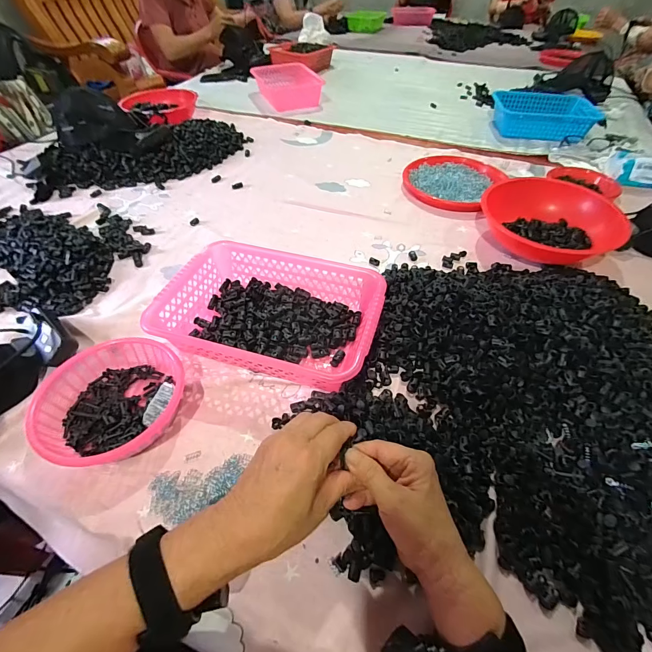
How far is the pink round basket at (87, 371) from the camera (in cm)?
44.2
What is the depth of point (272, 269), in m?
0.490
